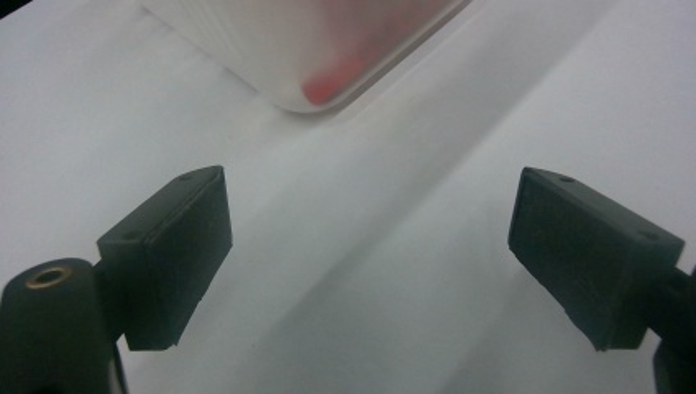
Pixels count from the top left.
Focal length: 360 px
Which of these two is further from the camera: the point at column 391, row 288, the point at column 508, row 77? Looking at the point at column 391, row 288 and the point at column 508, row 77, the one further back is the point at column 508, row 77.
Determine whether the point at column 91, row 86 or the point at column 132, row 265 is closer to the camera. Between the point at column 91, row 86 and the point at column 132, row 265, the one closer to the camera is the point at column 132, row 265.
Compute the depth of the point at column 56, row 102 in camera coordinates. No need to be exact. The camera is separated from the point at column 56, row 102 by 216 mm.
